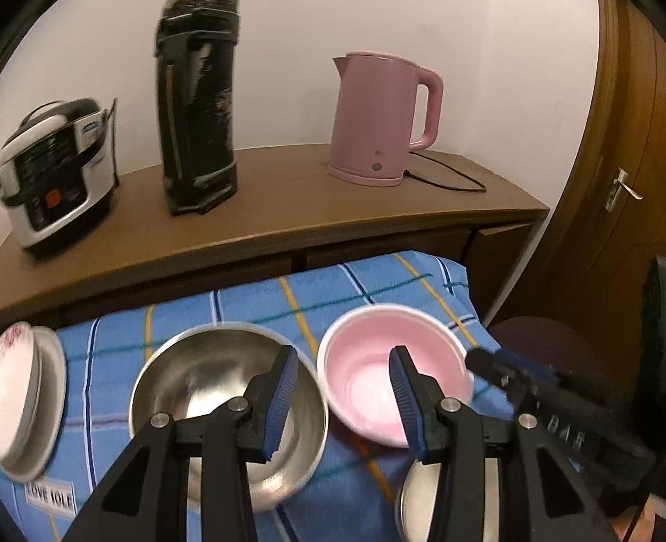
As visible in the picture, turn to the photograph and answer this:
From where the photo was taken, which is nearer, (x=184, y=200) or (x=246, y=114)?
(x=184, y=200)

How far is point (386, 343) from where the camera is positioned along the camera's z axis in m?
0.227

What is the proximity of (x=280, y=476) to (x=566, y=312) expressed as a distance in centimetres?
84.1

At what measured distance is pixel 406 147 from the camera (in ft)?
1.402

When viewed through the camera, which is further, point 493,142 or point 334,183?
point 493,142

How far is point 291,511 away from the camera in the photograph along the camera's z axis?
0.419 ft

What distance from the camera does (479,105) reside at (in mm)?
686

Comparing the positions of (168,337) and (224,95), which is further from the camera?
(224,95)

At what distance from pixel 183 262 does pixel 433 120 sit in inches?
18.25

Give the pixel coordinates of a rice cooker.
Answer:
(54, 169)

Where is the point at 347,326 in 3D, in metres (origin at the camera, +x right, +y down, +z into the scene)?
(0.011, 0.042, 0.205)

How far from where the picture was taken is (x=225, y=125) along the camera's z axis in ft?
0.966

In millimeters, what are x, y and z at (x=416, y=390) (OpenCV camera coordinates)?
(28, 40, 81)

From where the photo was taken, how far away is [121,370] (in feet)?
0.604

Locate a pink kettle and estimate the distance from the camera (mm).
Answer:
(378, 117), 374 mm

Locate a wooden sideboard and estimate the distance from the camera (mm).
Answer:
(294,200), 367 mm

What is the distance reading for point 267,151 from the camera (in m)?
0.559

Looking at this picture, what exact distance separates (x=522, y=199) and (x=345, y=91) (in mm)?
514

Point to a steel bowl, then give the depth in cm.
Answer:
(198, 389), 16.3 cm

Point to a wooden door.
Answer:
(636, 156)

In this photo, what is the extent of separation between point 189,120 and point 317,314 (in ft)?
0.881

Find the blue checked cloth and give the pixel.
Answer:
(259, 301)

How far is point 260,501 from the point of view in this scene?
0.318 feet
